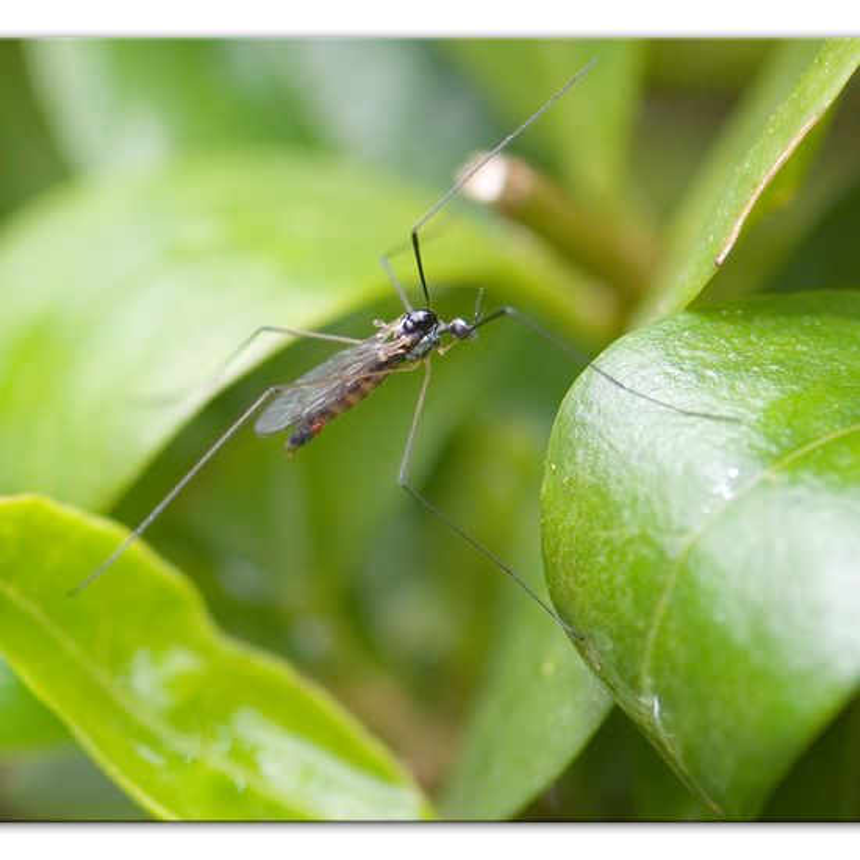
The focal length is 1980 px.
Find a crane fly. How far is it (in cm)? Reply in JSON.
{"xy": [371, 371], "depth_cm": 9.6}
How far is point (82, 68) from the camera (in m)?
0.114
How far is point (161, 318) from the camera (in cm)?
9.2
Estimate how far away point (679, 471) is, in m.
0.069
